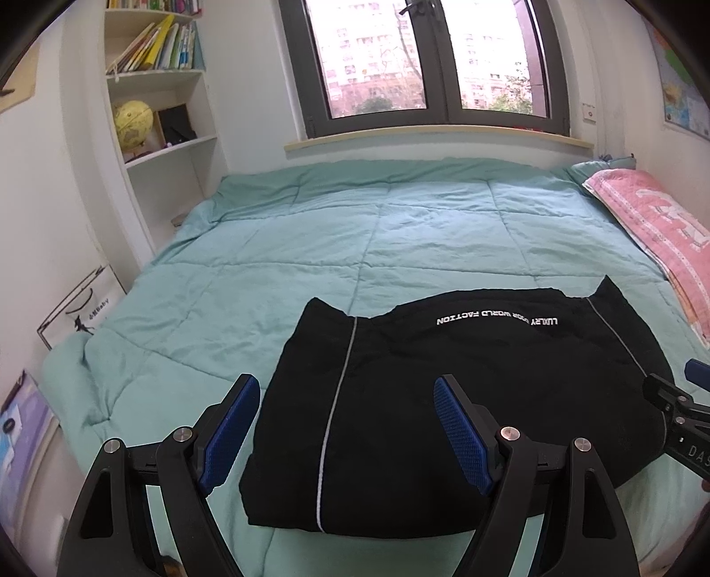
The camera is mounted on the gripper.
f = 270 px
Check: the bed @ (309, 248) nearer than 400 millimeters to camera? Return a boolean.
false
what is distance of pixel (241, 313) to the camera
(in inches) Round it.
Roughly 21 inches from the viewpoint.
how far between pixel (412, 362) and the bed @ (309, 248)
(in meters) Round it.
Around 0.50 meters.
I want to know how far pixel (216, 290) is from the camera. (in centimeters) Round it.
The camera is 62 centimeters from pixel (216, 290).
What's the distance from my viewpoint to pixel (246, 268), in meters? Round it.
Looks like 0.68 meters.
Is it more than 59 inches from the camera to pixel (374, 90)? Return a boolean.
false
